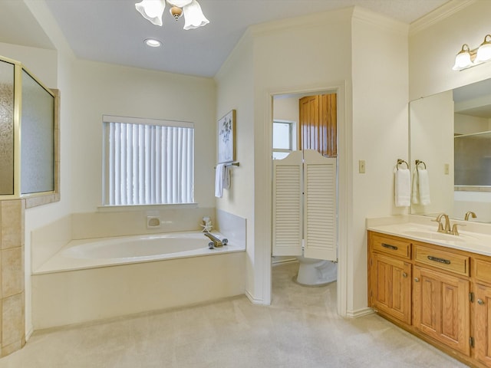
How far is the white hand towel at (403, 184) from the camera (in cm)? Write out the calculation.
Endpoints: (403, 168), (403, 206)
Physical span ≈ 35.3 cm
Apparent span = 206 - 168 = 38 px
Focal length ≈ 250 px
Depth = focal length * physical span / apparent span = 250 * 35.3 / 38 = 232.2 cm
